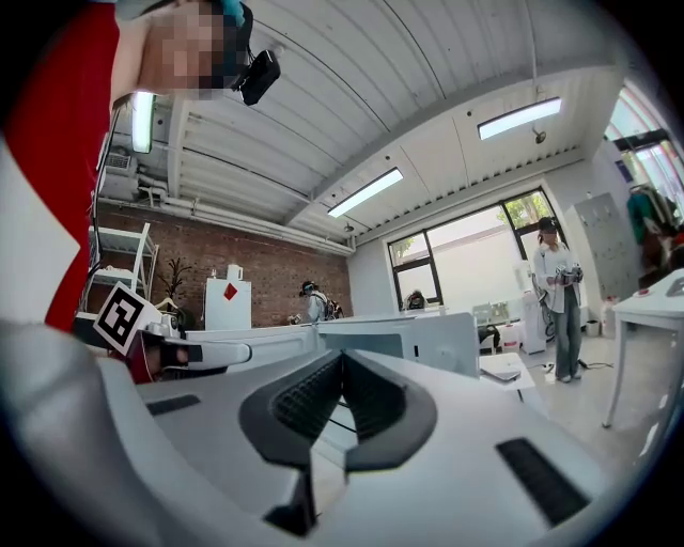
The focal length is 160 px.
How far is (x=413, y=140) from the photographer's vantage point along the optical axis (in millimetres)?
1597

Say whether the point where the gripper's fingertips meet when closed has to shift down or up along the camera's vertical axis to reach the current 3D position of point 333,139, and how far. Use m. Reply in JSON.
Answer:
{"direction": "up", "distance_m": 1.585}

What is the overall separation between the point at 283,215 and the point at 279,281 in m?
1.28

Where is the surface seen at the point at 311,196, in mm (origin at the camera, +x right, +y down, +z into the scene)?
(-453, -1153, 2384)

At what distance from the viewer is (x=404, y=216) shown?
10.796 ft

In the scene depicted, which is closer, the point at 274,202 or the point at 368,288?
the point at 274,202

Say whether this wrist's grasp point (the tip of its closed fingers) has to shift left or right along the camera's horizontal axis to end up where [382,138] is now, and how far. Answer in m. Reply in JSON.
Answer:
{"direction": "right", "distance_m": 0.492}

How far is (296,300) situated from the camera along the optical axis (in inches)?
119.79

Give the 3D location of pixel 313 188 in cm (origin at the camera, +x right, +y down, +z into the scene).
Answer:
(-41.8, -126.8, 235.4)

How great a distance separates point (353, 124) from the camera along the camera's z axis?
1.42 m

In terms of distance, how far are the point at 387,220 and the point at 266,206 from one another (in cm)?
255.2

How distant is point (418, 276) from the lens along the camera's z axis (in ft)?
10.74

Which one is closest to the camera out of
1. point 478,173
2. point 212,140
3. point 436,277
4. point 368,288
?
point 212,140

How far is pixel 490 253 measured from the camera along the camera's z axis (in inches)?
90.69

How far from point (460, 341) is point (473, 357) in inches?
1.36

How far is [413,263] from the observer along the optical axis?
11.081 ft

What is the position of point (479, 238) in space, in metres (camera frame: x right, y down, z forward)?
(2.639, -0.574, 2.462)

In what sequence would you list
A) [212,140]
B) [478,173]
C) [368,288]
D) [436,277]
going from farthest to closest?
[368,288], [436,277], [478,173], [212,140]

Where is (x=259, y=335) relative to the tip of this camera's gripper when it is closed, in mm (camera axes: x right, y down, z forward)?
(-206, 123, 270)

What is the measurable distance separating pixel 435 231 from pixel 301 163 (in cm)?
288.7

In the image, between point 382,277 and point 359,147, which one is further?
point 382,277

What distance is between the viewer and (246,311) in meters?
1.74

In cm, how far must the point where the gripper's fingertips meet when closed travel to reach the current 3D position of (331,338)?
43.8

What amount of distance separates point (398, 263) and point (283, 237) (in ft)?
8.51

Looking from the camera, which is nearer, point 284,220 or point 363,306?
point 284,220

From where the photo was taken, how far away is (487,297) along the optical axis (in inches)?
89.40

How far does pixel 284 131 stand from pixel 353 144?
0.82 m
